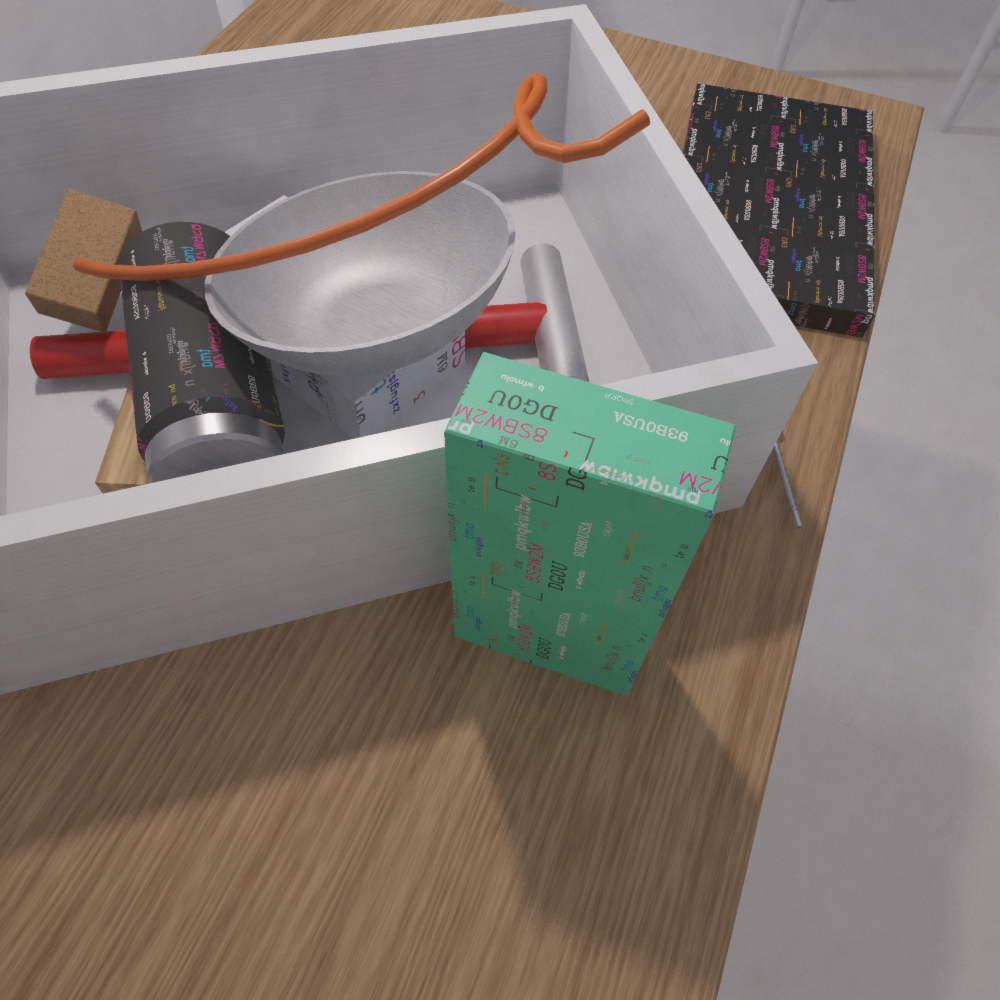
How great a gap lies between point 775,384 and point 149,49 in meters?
0.742

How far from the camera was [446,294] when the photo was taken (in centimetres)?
42.8

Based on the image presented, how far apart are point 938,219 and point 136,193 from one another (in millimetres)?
1591

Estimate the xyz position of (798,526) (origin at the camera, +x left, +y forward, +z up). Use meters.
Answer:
(-0.161, 0.446, -0.014)

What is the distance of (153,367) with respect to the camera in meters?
0.378

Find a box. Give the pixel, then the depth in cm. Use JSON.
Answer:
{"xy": [86, 239], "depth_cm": 46.2}

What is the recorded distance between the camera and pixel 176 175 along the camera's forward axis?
51.0cm

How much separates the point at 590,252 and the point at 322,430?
0.737 ft

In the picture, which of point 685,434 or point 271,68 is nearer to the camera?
point 685,434

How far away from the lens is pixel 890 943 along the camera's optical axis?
95.0cm

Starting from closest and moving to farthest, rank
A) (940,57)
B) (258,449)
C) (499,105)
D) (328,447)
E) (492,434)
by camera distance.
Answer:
1. (492,434)
2. (328,447)
3. (258,449)
4. (499,105)
5. (940,57)

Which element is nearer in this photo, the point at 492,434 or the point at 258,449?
the point at 492,434

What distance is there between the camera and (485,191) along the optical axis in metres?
0.414

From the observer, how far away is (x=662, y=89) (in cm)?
66.9

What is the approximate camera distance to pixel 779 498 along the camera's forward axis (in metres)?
0.465

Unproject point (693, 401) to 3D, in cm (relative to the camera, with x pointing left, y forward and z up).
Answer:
(-8.3, 35.6, 4.2)

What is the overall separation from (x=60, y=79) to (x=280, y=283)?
0.174 meters

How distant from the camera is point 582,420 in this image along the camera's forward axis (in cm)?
27.2
